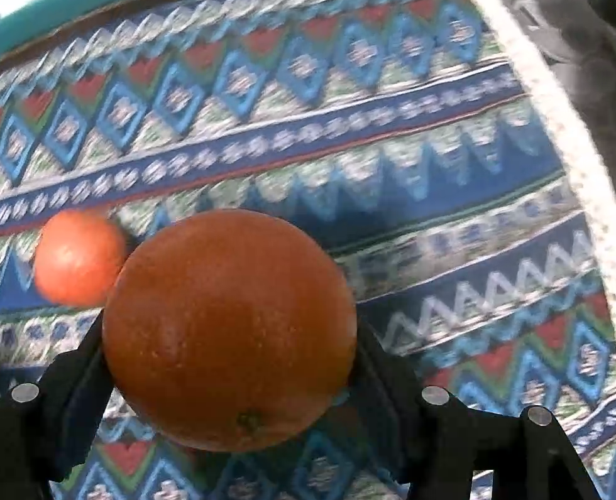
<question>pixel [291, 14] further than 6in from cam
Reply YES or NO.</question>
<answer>YES</answer>
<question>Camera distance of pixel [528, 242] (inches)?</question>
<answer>about 6.9in</answer>
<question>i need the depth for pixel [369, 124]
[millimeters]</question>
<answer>about 200mm</answer>
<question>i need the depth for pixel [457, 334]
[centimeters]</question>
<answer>about 17.0cm</answer>
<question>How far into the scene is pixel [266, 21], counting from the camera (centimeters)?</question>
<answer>about 20.3cm</answer>
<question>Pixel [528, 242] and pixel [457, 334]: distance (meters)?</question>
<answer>about 0.059m</answer>
